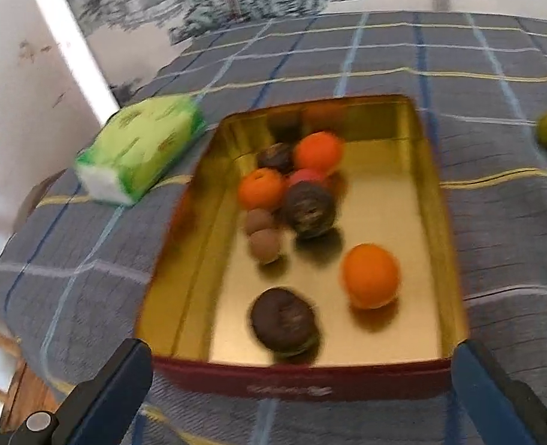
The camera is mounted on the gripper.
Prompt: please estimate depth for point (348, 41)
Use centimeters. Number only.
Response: 53.9

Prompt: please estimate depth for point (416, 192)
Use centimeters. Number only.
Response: 27.6

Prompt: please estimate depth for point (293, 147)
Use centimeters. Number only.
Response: 32.2

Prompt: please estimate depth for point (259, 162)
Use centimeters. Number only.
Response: 32.1

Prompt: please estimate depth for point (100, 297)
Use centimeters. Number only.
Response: 26.4

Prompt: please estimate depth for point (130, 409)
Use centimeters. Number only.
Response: 8.6

